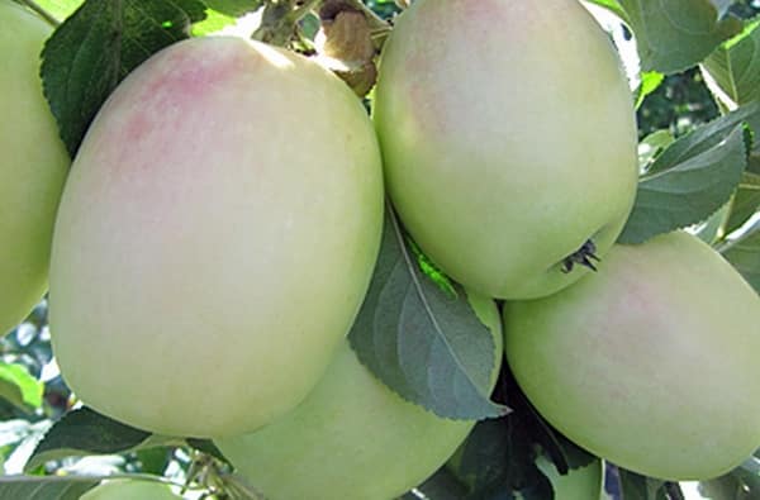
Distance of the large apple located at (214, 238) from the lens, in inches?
14.8 in
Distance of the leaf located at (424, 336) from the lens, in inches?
17.5 in
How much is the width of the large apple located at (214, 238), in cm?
7.3 cm
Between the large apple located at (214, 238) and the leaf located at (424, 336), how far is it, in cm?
8.8 cm
